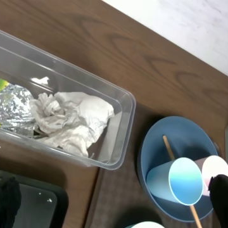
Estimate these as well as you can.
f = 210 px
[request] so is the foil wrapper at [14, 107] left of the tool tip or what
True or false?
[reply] true
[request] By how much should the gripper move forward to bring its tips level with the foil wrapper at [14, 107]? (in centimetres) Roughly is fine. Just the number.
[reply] 22
